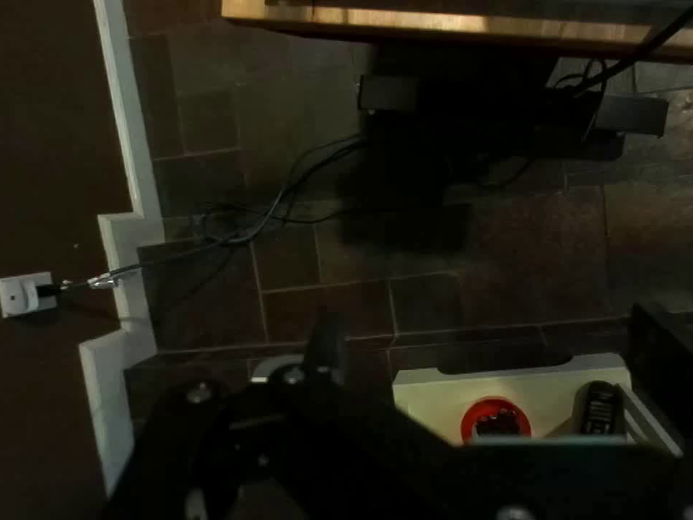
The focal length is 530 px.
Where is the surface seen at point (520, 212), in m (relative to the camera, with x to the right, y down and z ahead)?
(0.372, -0.101, 1.105)

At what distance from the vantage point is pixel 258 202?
1.28 meters

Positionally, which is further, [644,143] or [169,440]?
[644,143]

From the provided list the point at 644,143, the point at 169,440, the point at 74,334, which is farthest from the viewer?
the point at 74,334

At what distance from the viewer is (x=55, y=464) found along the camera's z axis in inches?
41.30

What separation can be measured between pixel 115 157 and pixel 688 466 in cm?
135.9

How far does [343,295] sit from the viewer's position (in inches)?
47.61

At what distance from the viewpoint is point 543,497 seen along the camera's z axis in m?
0.08

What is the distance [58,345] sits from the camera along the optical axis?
109.3cm

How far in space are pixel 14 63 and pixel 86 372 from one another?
0.62 meters

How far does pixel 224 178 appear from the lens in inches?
51.26

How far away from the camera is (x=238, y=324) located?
1.28m

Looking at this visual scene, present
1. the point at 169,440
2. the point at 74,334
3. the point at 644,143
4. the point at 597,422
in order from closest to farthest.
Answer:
the point at 169,440
the point at 597,422
the point at 644,143
the point at 74,334

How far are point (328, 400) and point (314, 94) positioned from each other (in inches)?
46.70

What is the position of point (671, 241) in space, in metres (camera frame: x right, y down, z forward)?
(0.658, -0.037, 1.026)

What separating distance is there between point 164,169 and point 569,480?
1.38m

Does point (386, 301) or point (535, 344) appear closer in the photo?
point (535, 344)

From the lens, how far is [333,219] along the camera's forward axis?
121.8 centimetres

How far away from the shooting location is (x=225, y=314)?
1.29 m

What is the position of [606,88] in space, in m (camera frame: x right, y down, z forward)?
(0.533, -0.352, 1.049)

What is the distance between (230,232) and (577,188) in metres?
0.79

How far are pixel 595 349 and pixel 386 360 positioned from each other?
0.42 m

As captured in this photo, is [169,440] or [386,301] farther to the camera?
[386,301]
